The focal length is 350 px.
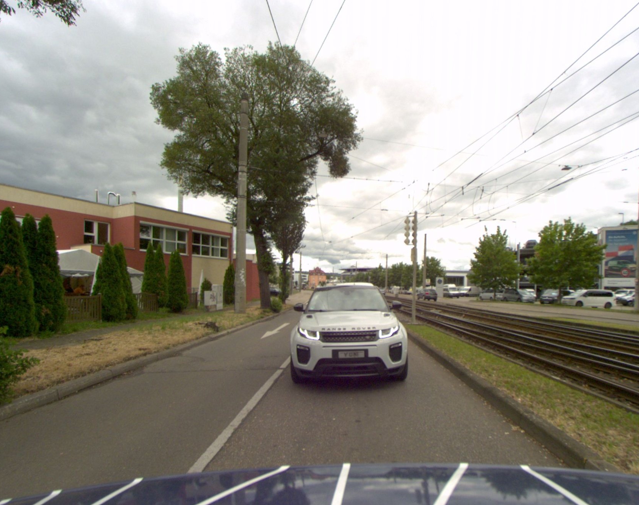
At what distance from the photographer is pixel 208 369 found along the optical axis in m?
7.46

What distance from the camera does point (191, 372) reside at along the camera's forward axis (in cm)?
728

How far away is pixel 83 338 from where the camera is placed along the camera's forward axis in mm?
11144

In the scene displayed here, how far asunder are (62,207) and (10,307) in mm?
16273

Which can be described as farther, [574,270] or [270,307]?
[574,270]

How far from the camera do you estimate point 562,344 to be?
1020 centimetres

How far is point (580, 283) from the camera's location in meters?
29.4

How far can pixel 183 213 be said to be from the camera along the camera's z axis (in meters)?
27.5

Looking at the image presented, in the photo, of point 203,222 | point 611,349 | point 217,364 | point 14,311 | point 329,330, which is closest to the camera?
point 329,330

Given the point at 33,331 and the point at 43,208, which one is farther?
the point at 43,208

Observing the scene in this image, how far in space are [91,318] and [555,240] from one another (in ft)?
115

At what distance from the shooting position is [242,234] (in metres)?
17.8

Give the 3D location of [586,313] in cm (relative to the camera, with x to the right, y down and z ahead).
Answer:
(1985, 447, 2378)

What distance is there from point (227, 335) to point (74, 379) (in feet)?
20.6

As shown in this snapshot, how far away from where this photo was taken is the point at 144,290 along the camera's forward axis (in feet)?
56.1

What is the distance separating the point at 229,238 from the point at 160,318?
599 inches

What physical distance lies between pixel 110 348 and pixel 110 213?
787 inches

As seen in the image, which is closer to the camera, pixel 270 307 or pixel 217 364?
pixel 217 364

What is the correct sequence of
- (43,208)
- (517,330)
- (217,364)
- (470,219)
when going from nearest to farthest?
1. (217,364)
2. (517,330)
3. (470,219)
4. (43,208)

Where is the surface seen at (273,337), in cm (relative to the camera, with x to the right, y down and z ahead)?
(-158, 305, 1226)

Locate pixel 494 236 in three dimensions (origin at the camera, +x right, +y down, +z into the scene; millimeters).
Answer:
(22540, -2007, 43093)

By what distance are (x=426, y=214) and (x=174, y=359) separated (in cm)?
1580

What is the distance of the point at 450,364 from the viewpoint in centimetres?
653
